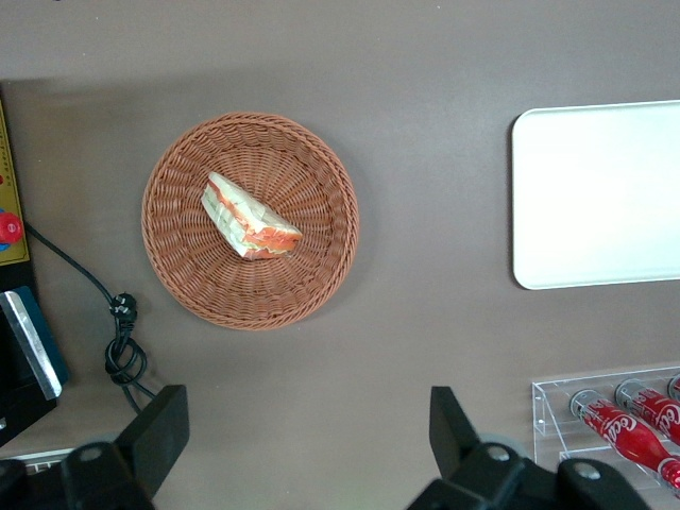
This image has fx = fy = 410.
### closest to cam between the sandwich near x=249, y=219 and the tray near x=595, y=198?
Depth-wise, of the sandwich near x=249, y=219 and the tray near x=595, y=198, the nearer is the sandwich.

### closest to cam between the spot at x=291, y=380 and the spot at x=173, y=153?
Depth-wise, of the spot at x=291, y=380 and the spot at x=173, y=153, the nearer is the spot at x=173, y=153.

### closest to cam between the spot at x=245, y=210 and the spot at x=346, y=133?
Depth-wise, of the spot at x=245, y=210 and the spot at x=346, y=133, the nearer is the spot at x=245, y=210.

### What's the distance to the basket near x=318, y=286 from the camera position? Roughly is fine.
The camera is separated from the basket near x=318, y=286 by 0.58 m.

